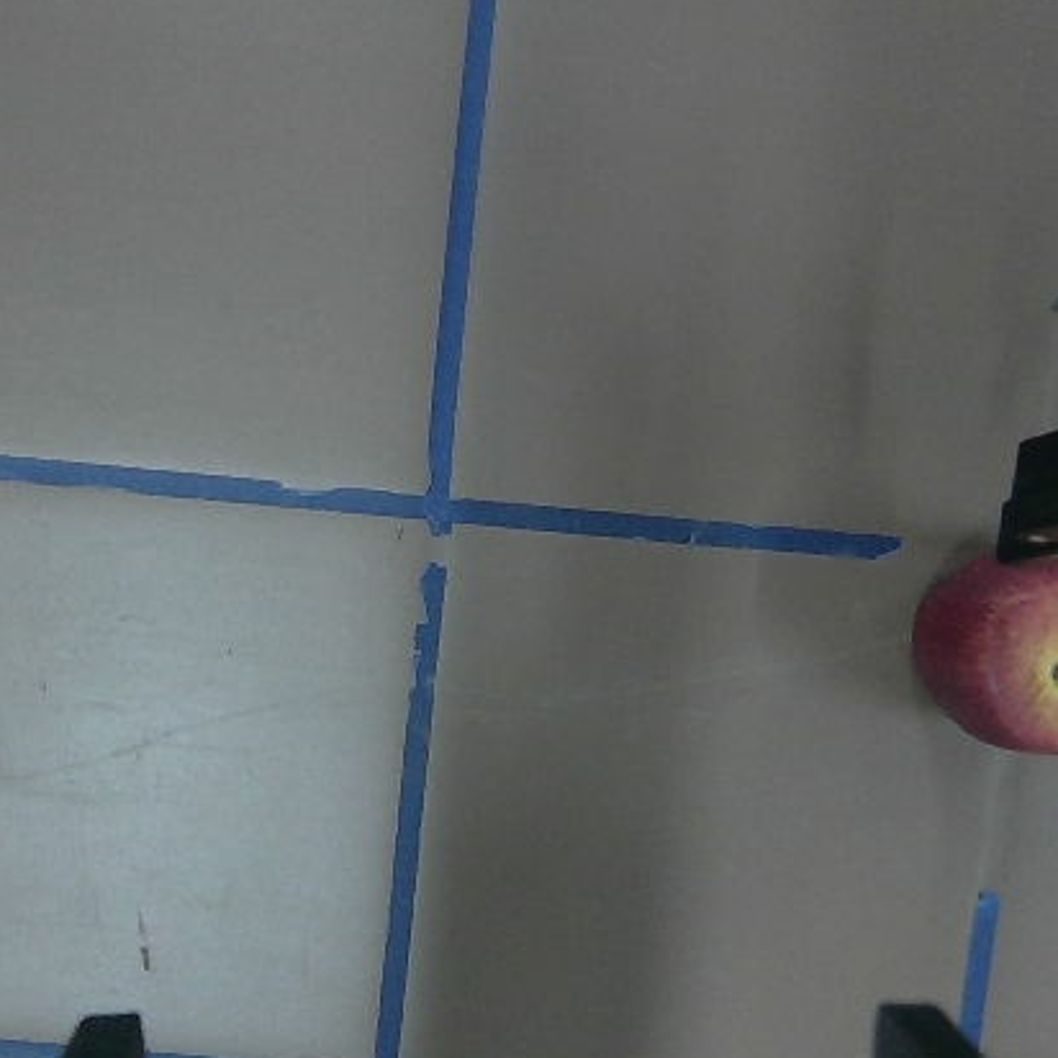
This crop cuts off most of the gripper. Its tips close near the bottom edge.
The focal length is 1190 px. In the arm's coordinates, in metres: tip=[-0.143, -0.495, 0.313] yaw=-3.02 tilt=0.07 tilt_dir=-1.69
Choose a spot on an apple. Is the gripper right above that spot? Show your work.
Apple: pixel (1033, 653)
Spot straight below the gripper: (435, 713)
Gap right in the image ≈ 0.207 m
Gap up in the image ≈ 0.025 m
Image right, in the arm's axes = (cos(yaw), sin(yaw)) = (cos(-3.02), sin(-3.02)) = (-0.993, -0.121)
Image up, in the arm's axes = (-sin(yaw), cos(yaw)) = (0.121, -0.993)
Move = gap right × image right + gap up × image up = 0.207 × (-0.993, -0.121) + 0.025 × (0.121, -0.993) = (-0.203, -0.050) m
New position = tip + move = (-0.143, -0.495) + (-0.203, -0.050) = (-0.346, -0.545) m
Length of the move = √((-0.203)² + (-0.050)²) = 0.209 m
Lined up (within 0.02 m)? 0.209 ≥ 0.02, so no
